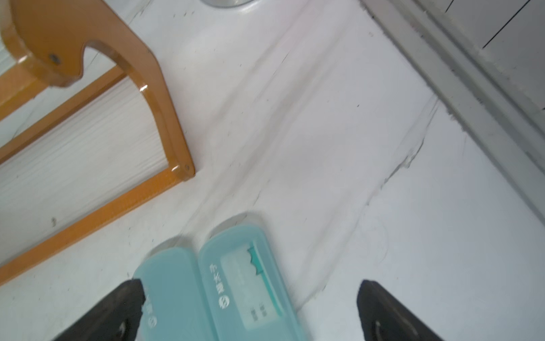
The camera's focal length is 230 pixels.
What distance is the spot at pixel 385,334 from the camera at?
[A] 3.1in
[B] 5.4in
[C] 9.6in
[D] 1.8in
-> [A]
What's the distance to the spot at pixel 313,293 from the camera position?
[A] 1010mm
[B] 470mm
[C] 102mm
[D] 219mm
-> [D]
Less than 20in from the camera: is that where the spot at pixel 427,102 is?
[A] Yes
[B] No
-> [A]
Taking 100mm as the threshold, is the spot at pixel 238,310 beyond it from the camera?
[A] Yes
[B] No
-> [A]
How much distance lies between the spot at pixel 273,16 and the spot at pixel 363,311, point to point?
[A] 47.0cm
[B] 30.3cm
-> [B]
